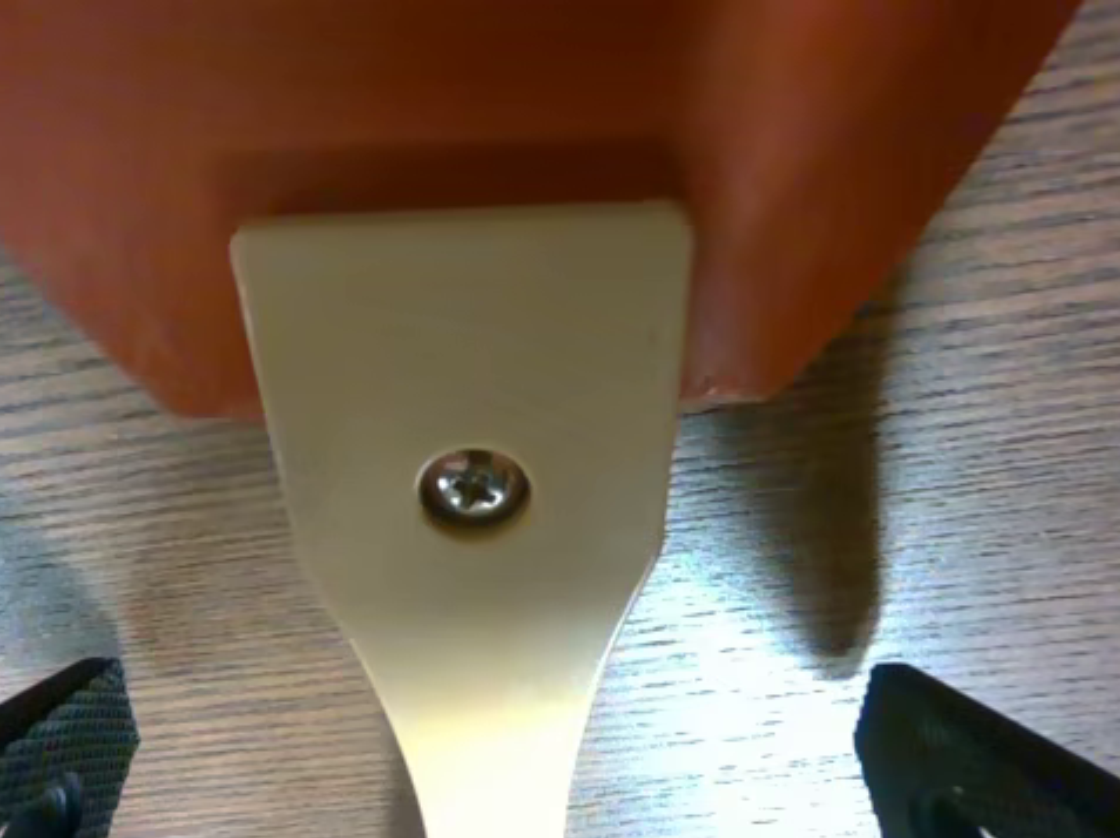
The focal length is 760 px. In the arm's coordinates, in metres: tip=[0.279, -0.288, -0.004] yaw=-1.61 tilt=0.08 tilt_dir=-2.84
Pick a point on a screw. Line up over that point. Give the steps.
Screw: pixel (475, 484)
Where the gripper would land: (484, 699)
Error right in the picture ≈ -0.001 m
Error up in the picture ≈ 0.039 m
Picture right, in the arm's axes = (cos(yaw), sin(yaw)) = (cos(-1.61), sin(-1.61)) = (-0.039, -0.999)
Picture up, in the arm's axes = (-sin(yaw), cos(yaw)) = (0.999, -0.039)
Move = error right × picture right + error up × picture up = -0.001 × (-0.039, -0.999) + 0.039 × (0.999, -0.039) = (0.039, -0.001) m
New position = tip + move = (0.279, -0.288) + (0.039, -0.001) = (0.318, -0.289) m
Length of the move = √(0.039² + (-0.001)²) = 0.039 m
Lined up before moving (within 0.02 m)? 0.039 ≥ 0.02, so no
